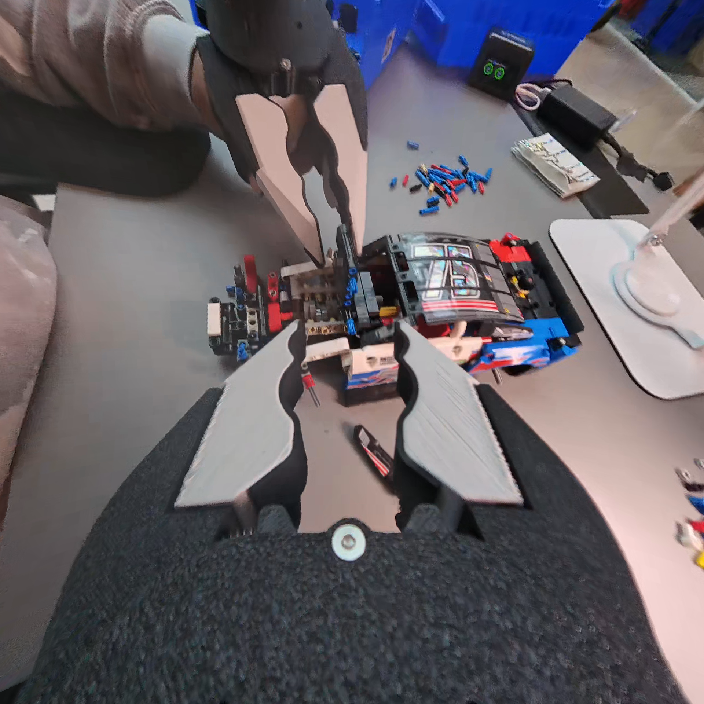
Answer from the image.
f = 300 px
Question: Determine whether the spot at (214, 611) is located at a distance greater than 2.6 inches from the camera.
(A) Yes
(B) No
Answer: B

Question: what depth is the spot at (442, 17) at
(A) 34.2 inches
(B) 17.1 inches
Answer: B

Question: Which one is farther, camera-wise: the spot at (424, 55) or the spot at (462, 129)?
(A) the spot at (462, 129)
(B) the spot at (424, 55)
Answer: B

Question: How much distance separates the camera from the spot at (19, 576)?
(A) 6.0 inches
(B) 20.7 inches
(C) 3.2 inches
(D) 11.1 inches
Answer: A

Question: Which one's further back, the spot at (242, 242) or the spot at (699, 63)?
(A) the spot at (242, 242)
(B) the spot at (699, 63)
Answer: B

